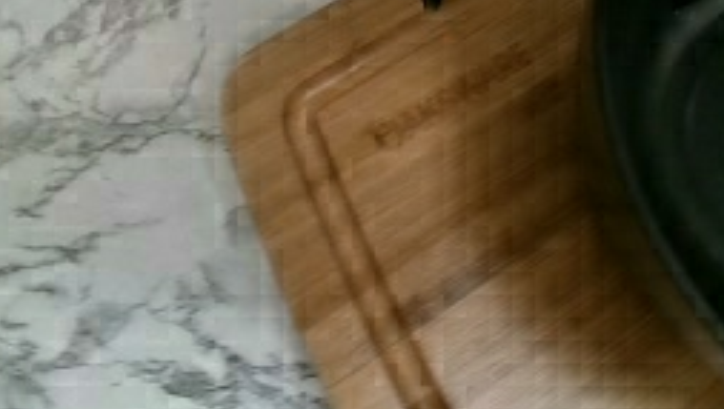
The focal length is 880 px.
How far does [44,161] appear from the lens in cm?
24.6

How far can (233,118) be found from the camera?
0.756 feet

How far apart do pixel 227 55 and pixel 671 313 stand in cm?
14.1

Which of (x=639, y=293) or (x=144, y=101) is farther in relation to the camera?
(x=144, y=101)

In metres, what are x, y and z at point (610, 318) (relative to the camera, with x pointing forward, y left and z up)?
(0.225, -0.063, -0.029)

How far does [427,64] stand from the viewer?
0.774 ft

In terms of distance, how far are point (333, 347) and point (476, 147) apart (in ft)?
0.209

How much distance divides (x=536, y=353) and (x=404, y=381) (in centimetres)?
3.4

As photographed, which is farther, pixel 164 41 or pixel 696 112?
pixel 164 41

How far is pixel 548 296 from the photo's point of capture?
22.6 cm

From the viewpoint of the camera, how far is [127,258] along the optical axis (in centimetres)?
24.2

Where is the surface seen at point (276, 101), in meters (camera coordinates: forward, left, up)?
(0.232, 0.023, 0.027)

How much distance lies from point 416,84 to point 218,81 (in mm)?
58

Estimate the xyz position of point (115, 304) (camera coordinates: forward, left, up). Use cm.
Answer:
(23.9, 6.5, -2.6)

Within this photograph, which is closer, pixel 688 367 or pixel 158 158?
pixel 688 367

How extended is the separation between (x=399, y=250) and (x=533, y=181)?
0.132ft

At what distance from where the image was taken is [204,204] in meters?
0.245

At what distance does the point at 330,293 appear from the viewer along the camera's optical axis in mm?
223

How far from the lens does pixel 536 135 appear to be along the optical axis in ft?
0.766

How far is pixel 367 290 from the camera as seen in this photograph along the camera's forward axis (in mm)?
224

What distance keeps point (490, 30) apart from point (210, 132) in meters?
0.083
